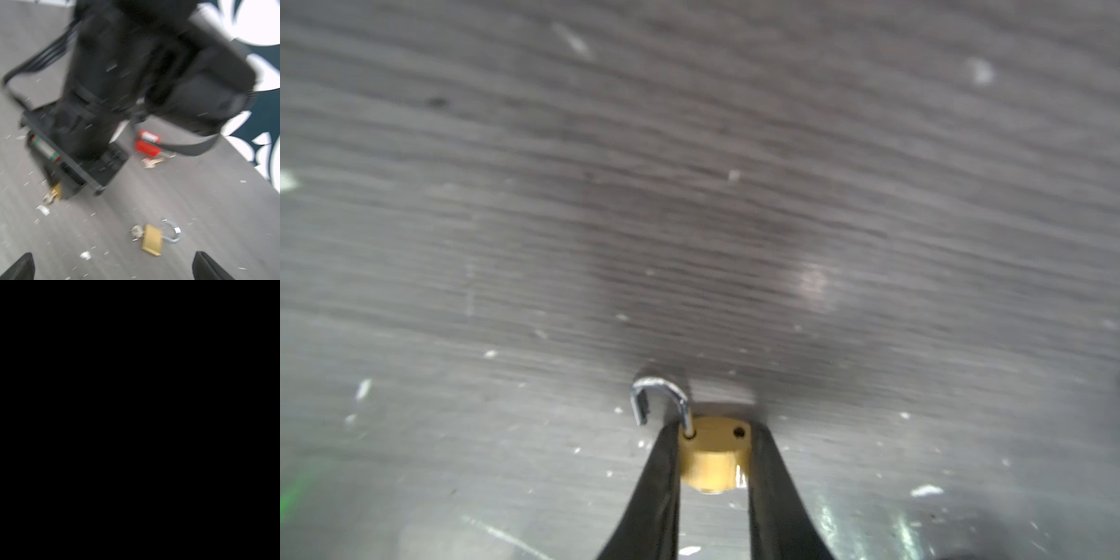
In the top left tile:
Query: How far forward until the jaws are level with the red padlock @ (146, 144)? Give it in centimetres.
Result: 25.8 centimeters.
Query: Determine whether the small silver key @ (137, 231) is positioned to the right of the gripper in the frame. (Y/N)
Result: Y
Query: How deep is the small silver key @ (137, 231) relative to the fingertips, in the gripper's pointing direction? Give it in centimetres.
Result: 12.9 centimeters from the fingertips.
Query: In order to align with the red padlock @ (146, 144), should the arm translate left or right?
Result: Right!
